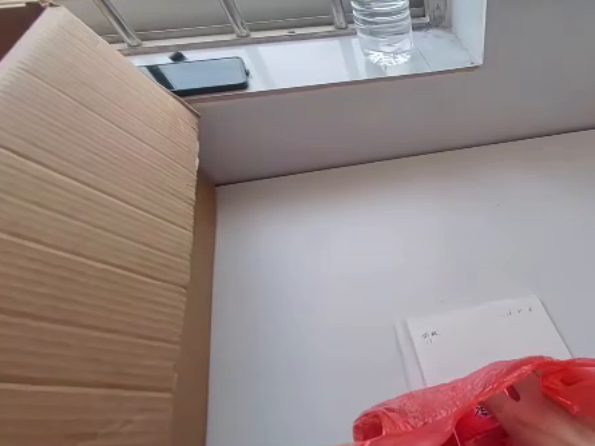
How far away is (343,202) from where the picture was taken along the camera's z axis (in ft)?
1.961

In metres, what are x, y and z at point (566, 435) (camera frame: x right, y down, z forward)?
(0.151, 0.169, 0.205)

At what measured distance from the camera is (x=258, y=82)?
68.5 cm

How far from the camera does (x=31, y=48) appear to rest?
38.9cm

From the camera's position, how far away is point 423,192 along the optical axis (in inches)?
22.25

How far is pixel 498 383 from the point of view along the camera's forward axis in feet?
0.727

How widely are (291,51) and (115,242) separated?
18.20 inches

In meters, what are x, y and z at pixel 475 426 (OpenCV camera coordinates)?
(0.136, 0.220, 0.308)

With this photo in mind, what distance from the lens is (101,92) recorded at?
16.54 inches

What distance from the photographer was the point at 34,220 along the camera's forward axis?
12.15 inches

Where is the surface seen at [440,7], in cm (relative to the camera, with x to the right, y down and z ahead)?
(18.5, -38.2, 55.0)

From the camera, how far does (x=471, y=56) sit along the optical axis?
517mm

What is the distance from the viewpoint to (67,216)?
32.2 cm
